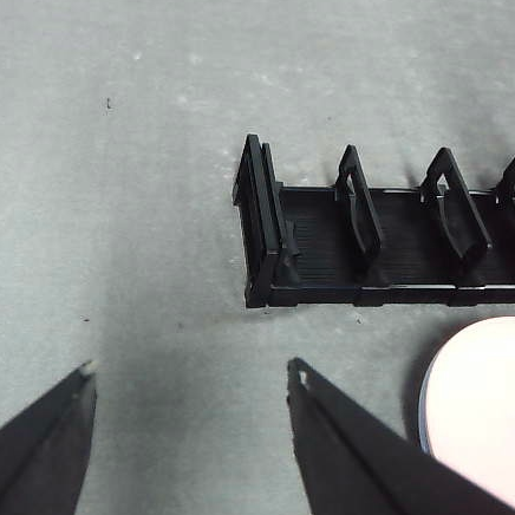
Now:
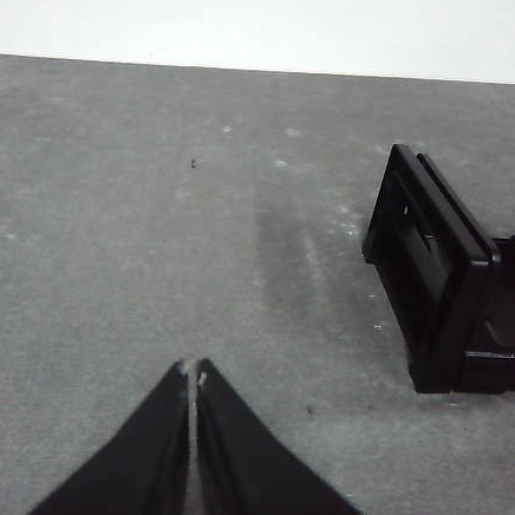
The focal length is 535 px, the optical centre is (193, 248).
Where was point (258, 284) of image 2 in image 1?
[155, 229]
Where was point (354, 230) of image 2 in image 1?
[230, 174]
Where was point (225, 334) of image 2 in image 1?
[130, 273]
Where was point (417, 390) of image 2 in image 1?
[246, 306]
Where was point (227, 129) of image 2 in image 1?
[138, 55]
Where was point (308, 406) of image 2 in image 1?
[179, 323]
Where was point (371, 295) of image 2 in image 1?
[231, 235]
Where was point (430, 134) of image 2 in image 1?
[310, 55]
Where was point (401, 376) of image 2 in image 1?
[238, 297]
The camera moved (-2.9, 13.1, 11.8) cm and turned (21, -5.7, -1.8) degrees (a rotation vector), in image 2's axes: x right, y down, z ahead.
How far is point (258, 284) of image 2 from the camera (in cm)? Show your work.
Same point in image 1: (155, 229)
Lens distortion: small
Without the rotation = (155, 229) rotated by (-21, 5.7, 1.8) degrees = (206, 431)
Disparity in y = 431 - 284 = 147 px
Pixels from centre = 431 - 248 = 183 px
Depth = (focal length · move down - pixels from centre · move ahead) / disparity = (535 · 13.1 - 183 · 11.8) / 147 = (7008.5 - 2159.4) / 147 = 4849.1 / 147 = 33.0 cm
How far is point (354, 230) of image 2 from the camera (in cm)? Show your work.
Same point in image 1: (230, 174)
Lens distortion: small
Without the rotation = (230, 174) rotated by (-21, 5.7, 1.8) degrees = (285, 375)
Disparity in y = 375 - 230 = 145 px
Pixels from centre = 375 - 248 = 127 px
Depth = (focal length · move down - pixels from centre · move ahead) / disparity = (535 · 13.1 - 127 · 11.8) / 145 = (7008.5 - 1498.6) / 145 = 5509.9 / 145 = 38.0 cm
